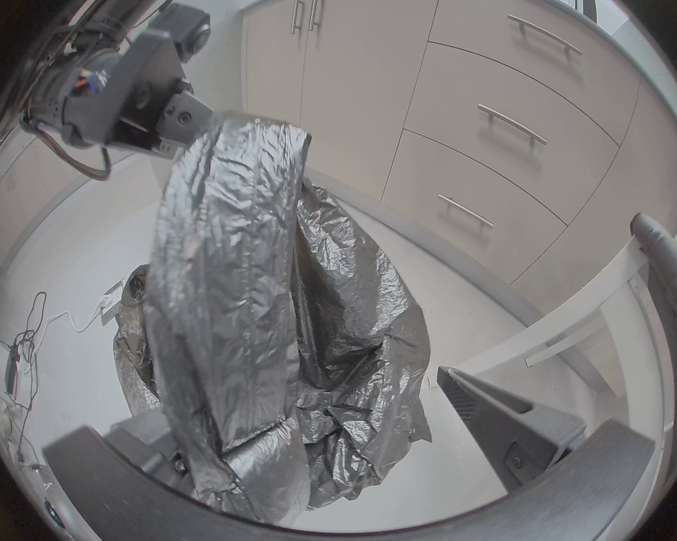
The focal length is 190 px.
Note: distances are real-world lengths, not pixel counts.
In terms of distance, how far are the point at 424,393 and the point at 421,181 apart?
1.668 feet

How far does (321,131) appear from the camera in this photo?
21.47 inches

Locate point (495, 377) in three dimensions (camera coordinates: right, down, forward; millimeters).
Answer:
(402, 274, 361)

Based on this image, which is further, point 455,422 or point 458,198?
point 458,198

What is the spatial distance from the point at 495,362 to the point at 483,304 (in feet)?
1.258

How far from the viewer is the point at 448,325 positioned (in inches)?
17.74

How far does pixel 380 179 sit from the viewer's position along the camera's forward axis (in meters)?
0.525

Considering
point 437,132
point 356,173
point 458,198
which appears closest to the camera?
point 437,132

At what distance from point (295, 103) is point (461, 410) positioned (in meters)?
0.816

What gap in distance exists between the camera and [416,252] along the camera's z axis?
0.609 meters

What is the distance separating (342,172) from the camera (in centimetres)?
59.3

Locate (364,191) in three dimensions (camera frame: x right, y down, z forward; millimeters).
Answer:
(83, -253, 587)

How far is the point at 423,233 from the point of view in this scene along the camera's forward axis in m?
0.580

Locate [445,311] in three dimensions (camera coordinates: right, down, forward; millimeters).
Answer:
(295, 111, 478)

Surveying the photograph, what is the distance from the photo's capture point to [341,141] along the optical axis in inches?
20.80

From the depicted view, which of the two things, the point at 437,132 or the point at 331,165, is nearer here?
the point at 437,132

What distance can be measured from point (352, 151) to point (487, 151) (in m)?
0.366

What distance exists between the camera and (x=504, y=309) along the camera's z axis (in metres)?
0.504

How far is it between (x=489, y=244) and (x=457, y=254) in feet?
0.432

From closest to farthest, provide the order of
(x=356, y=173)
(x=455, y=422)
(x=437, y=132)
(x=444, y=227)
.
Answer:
1. (x=455, y=422)
2. (x=437, y=132)
3. (x=444, y=227)
4. (x=356, y=173)

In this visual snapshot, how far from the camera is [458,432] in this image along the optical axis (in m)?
0.283

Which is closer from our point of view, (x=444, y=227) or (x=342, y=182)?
(x=444, y=227)
